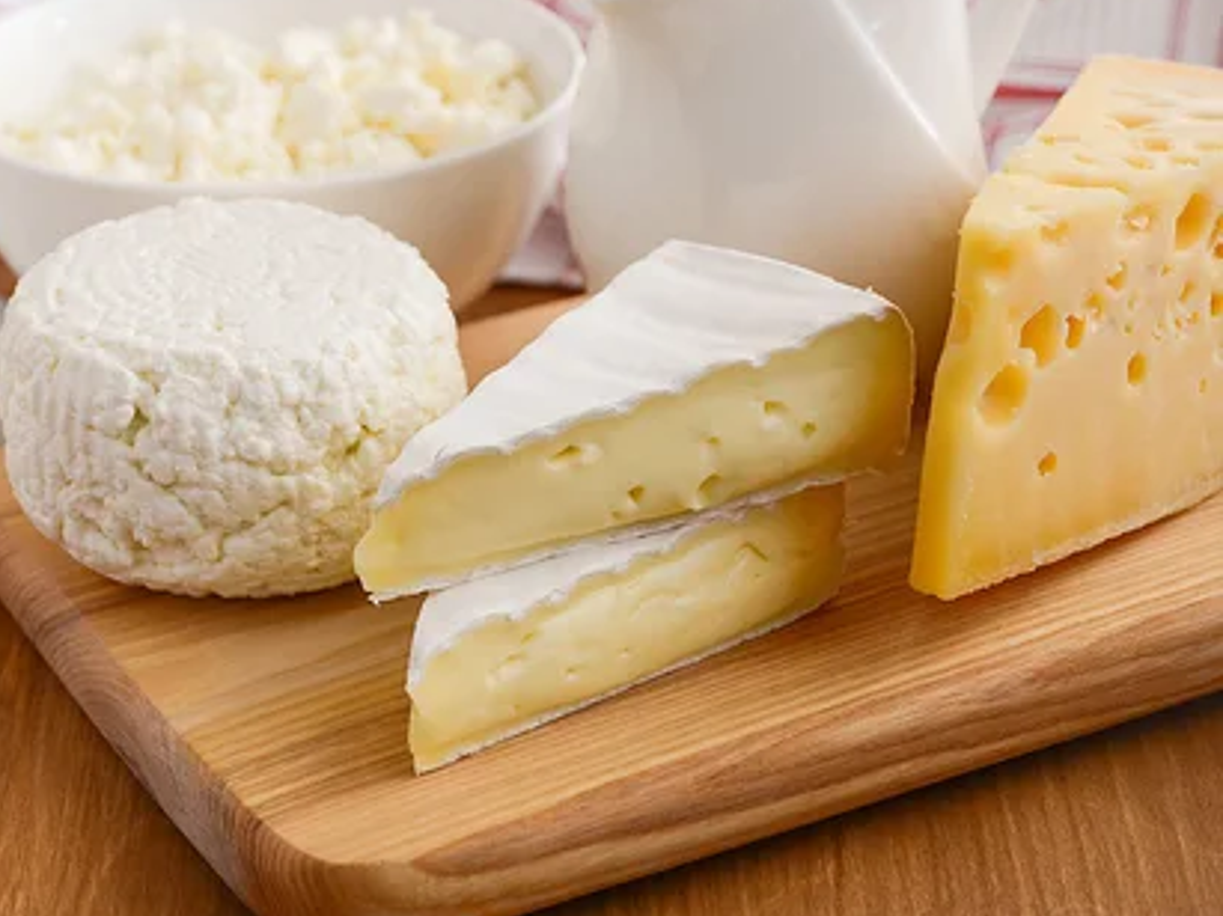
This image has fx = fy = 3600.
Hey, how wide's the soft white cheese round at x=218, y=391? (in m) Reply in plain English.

The true width of the soft white cheese round at x=218, y=391 is 0.084 m.

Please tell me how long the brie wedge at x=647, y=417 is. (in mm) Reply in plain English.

Along its longest axis, the brie wedge at x=647, y=417 measures 104 mm.

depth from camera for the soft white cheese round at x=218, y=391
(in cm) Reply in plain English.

The range from the camera to the soft white cheese round at x=218, y=391 is 64.3 cm.

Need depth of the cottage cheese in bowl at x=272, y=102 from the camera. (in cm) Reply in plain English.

The cottage cheese in bowl at x=272, y=102 has a depth from the camera of 77.1 cm.

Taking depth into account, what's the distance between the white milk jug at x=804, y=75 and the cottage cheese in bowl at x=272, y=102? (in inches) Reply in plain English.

Straight-line distance, the white milk jug at x=804, y=75 to the cottage cheese in bowl at x=272, y=102: 5.3 in.

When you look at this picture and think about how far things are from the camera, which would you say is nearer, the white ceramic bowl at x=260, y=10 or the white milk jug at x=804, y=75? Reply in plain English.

Between the white milk jug at x=804, y=75 and the white ceramic bowl at x=260, y=10, the nearer to the camera turns out to be the white milk jug.

